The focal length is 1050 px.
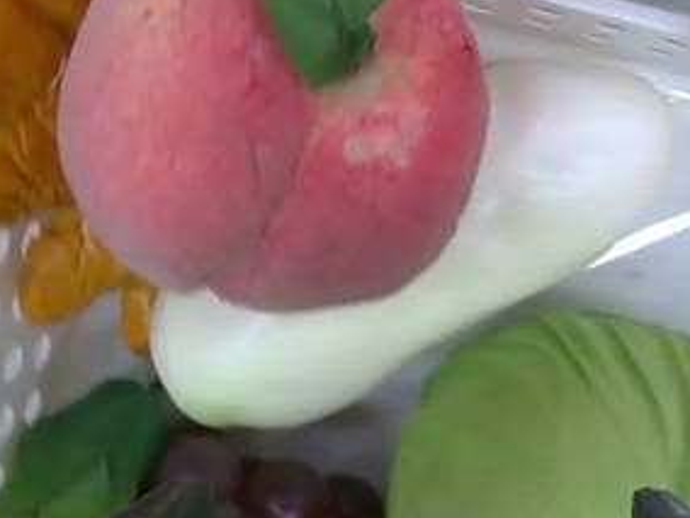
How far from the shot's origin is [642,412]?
0.212m

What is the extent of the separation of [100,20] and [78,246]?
0.080 meters

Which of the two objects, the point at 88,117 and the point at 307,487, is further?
the point at 307,487

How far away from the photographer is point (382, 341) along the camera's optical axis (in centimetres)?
22.5

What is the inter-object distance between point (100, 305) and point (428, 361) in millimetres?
85

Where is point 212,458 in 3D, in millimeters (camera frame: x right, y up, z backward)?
(-30, -46, -243)

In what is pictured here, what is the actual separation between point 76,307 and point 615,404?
4.97 inches

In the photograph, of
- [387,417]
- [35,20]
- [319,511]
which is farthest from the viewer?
[387,417]

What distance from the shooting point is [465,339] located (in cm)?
26.3

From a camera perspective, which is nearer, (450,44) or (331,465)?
(450,44)

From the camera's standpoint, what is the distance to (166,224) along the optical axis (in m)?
0.166

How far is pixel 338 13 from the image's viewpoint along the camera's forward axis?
0.161m

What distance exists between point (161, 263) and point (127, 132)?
0.023m

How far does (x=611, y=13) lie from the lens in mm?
213

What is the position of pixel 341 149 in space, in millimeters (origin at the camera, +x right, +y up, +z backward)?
(0, 17, -164)

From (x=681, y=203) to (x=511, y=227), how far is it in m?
0.074

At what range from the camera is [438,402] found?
0.224m

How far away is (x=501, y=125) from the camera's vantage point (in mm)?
220

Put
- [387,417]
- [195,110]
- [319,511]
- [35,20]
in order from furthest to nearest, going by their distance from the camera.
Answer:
[387,417] > [319,511] > [35,20] > [195,110]

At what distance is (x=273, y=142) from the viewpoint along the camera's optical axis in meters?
0.160

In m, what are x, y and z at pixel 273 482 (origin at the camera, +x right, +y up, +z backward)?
(-0.016, -0.051, -0.240)

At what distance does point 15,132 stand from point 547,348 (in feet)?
0.372

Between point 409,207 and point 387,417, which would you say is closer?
point 409,207
